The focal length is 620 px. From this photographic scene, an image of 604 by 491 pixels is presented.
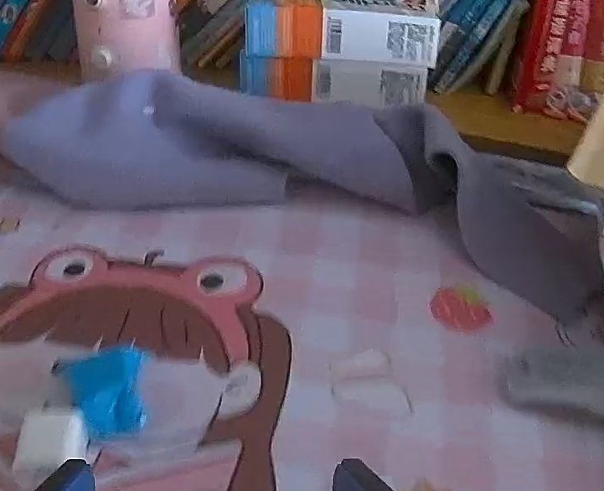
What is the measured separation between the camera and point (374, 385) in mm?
306

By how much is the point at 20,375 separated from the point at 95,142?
0.574 feet

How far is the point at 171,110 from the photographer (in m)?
0.420

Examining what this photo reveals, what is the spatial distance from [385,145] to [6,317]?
0.267m

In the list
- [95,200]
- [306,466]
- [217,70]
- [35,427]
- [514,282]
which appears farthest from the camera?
[217,70]

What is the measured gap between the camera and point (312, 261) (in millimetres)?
385

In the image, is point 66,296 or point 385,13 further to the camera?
point 385,13

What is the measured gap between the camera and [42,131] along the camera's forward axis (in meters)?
0.399

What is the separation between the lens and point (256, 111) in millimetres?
425

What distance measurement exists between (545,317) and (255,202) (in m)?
0.207

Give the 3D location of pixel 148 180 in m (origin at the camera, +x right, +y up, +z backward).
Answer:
(-0.102, 0.045, -0.410)

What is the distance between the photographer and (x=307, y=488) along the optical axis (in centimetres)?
25.4

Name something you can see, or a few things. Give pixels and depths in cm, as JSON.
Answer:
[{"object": "plug", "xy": [49, 441], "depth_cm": 23.5}, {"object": "grey remote", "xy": [592, 390], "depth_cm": 28.7}]

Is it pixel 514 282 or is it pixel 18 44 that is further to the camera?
pixel 18 44

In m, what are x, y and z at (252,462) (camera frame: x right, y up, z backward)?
(-0.021, -0.095, -0.263)

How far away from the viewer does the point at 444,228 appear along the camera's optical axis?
425 mm

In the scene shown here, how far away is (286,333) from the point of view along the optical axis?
332 mm

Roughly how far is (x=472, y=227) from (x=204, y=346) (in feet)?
0.620
